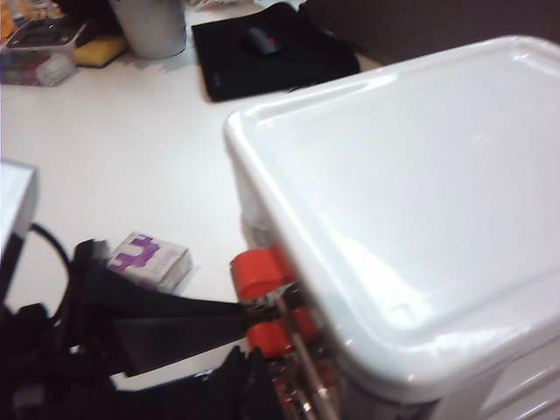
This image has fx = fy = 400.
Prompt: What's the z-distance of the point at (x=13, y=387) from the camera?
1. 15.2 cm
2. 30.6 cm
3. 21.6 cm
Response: 1. 15.2 cm

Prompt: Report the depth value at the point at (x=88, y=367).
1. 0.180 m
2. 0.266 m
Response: 1. 0.180 m

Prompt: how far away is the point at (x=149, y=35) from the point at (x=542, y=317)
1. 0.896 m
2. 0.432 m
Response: 1. 0.896 m

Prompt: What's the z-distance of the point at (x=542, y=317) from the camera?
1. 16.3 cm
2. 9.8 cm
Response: 2. 9.8 cm

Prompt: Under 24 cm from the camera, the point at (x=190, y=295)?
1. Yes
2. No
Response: 2. No

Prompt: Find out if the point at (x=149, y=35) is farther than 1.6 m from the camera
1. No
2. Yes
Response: 1. No

